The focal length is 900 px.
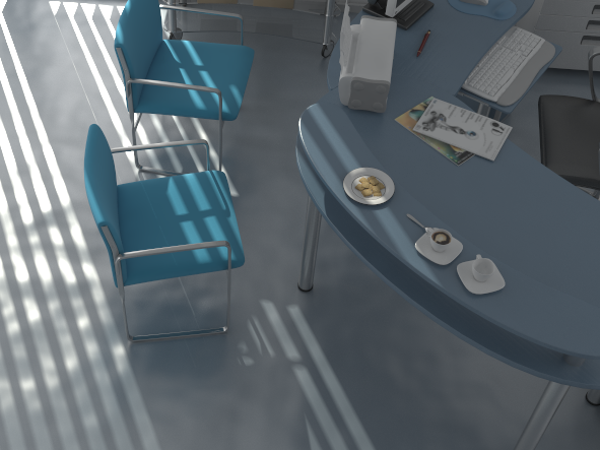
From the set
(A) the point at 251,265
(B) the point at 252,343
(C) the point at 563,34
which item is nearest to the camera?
(B) the point at 252,343

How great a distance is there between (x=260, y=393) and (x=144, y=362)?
459 millimetres

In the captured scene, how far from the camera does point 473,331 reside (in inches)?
106

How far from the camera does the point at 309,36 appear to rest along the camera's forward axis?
460cm

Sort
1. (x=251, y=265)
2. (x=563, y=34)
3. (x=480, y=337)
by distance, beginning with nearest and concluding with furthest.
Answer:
(x=480, y=337)
(x=251, y=265)
(x=563, y=34)

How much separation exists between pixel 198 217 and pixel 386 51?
924mm

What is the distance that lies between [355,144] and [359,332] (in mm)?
916

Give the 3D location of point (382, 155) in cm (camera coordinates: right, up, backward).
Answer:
(28, 24, -315)

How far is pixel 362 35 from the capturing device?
335 cm

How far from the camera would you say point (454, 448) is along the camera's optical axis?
328 cm

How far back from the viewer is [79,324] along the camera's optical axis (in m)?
3.50

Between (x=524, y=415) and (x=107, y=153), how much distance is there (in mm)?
1807

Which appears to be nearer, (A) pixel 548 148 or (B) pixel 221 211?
(B) pixel 221 211

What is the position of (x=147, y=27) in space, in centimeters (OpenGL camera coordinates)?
(-66, 86, -386)

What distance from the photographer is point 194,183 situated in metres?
3.48

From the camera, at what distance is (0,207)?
12.7 ft

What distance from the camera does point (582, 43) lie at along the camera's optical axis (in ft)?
14.9

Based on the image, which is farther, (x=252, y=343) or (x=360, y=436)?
(x=252, y=343)

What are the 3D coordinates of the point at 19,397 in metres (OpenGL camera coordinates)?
(-1.04, -0.64, -3.27)

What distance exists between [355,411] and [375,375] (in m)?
0.18

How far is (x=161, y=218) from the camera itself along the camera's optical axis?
3.36 meters

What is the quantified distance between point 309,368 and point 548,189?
3.60 ft

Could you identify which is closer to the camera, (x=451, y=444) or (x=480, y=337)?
(x=480, y=337)
